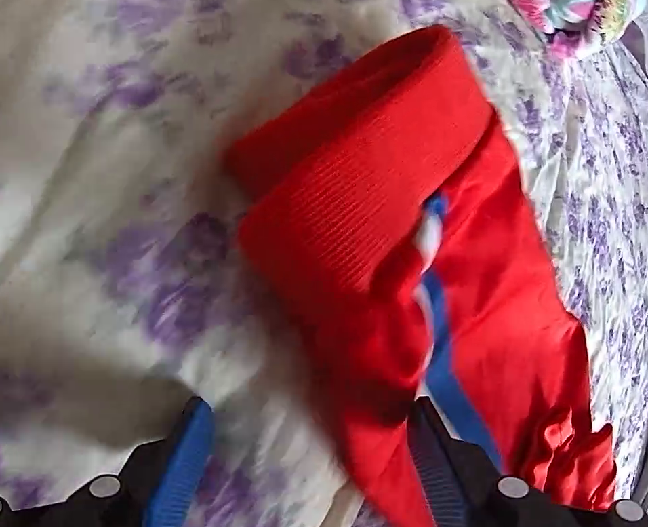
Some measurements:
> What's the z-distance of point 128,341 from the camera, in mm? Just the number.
98
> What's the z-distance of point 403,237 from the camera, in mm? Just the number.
119
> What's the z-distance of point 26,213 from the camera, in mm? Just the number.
85
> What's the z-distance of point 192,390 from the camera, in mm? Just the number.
107
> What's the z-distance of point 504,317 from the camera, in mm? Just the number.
194
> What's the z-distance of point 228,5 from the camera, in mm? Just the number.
129
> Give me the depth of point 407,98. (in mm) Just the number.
121
